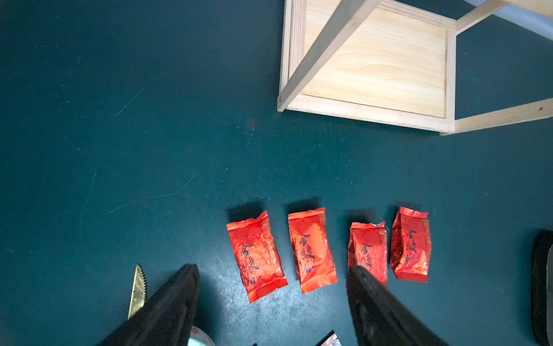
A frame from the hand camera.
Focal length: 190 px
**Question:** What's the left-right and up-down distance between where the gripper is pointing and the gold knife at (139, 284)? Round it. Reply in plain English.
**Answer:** Roughly 0.16 m to the left and 0.14 m down.

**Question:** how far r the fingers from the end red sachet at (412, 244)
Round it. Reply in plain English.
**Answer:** It's 0.30 m.

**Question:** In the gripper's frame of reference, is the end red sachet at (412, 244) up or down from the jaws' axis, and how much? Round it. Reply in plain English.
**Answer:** The gripper's vertical error to the end red sachet at (412, 244), expressed in its own frame, is 0.14 m down.

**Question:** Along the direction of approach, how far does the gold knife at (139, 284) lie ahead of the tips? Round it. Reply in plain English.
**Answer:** About 0.09 m along the axis.

